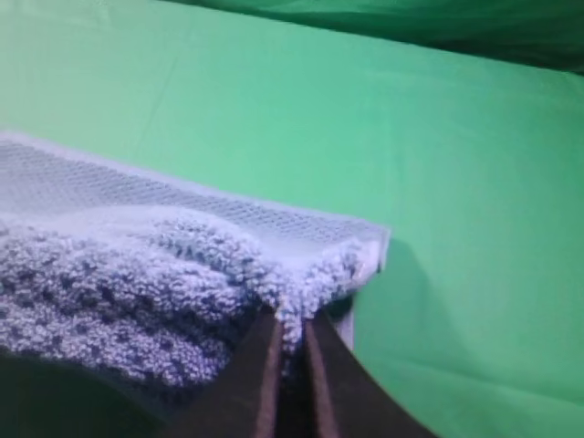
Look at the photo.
Q: What depth does the camera see the surface at column 511, row 116 at (millimeters)?
A: around 539mm
Q: I'd like to know which is nearer the camera: the surface at column 99, row 15 or the table seen at column 456, row 182.
A: the table seen at column 456, row 182
Q: what's the real distance the surface at column 578, row 158 to the surface at column 511, row 116
Report lengths in millimeters.
A: around 72mm
Q: Is it the surface at column 568, row 314 or the surface at column 442, row 36 that's closer to the camera?
A: the surface at column 568, row 314
Q: From the camera's point of view, which is nearer: the surface at column 411, row 242 or the surface at column 279, row 45?
A: the surface at column 411, row 242
